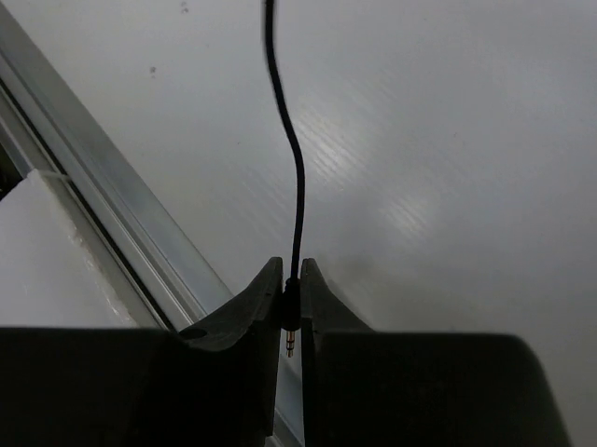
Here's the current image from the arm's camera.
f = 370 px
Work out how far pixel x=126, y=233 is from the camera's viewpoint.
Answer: Its depth is about 19.4 centimetres.
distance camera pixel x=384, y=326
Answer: The depth is 14.9 centimetres.
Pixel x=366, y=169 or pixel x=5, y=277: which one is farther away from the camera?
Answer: Pixel x=5, y=277 is the farther one.
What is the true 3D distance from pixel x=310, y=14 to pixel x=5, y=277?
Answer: Around 21.9 centimetres, point to point.
